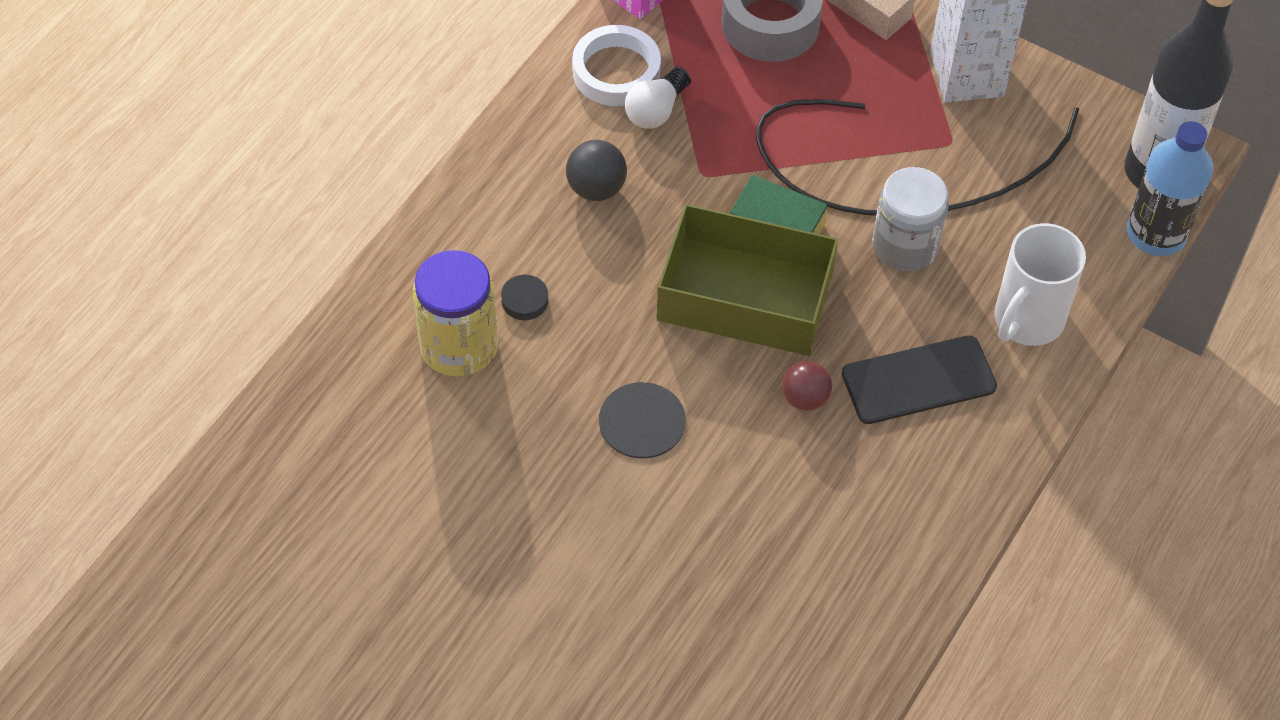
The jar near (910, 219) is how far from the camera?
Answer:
2.29 metres.
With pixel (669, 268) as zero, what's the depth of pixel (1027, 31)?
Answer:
0.66 metres.
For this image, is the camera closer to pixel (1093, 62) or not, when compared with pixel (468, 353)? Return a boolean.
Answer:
False
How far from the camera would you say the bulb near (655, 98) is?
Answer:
2.43 metres.
